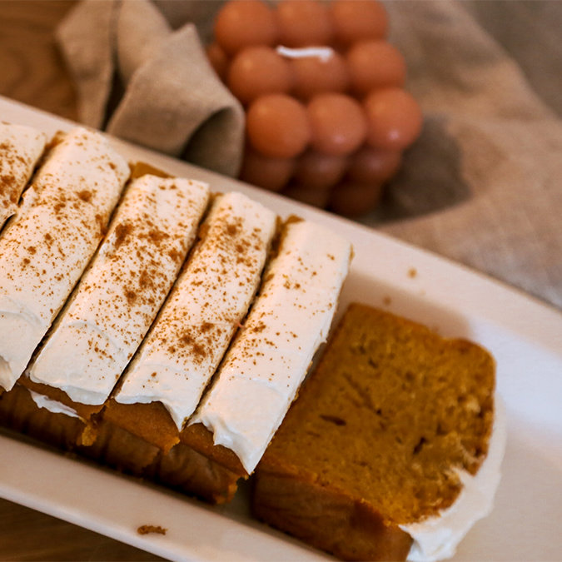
(1) Is the width of the orange sphere on candle at (278, 126) above 2 in? Return a boolean.
Solution: False
(2) What is the depth value of the white frosting layer at (277, 341)?
Solution: As far as I can tell, the white frosting layer at (277, 341) is 11.7 in from the camera.
(3) In this image, is the white frosting layer at (277, 341) narrower than 0.3 in? Return a boolean.
Solution: False
(4) How far is the orange sphere on candle at (278, 126) from me, looking through this camera?
Solution: The camera sees the orange sphere on candle at (278, 126) at a depth of 14.2 in.
